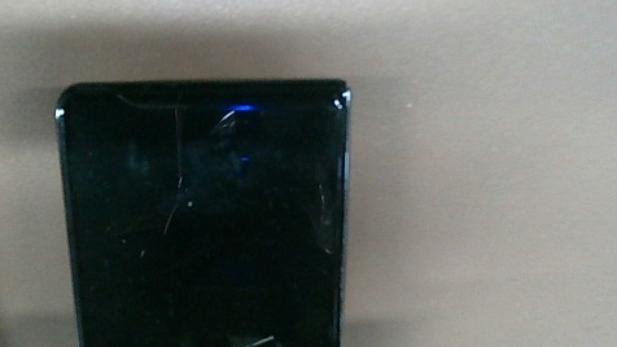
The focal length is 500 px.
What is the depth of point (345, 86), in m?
0.119
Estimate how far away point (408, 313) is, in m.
0.159
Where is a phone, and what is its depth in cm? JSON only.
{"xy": [205, 185], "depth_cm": 12.4}
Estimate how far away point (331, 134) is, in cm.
11.9
